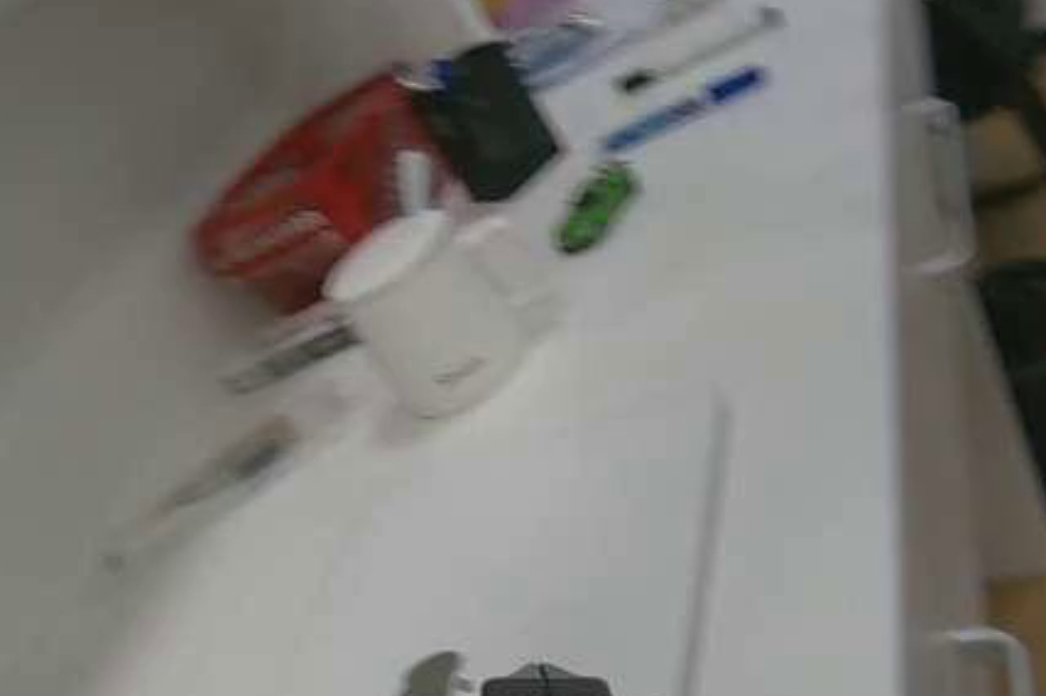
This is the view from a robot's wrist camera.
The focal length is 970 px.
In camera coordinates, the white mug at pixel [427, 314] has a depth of 55 centimetres.
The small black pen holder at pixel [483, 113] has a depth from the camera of 78 centimetres.
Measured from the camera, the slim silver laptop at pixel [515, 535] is 44 centimetres away.
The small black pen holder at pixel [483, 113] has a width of 9 centimetres.
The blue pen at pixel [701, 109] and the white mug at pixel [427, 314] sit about 32 centimetres from each other.
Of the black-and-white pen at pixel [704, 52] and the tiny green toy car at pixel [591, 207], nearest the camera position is the tiny green toy car.
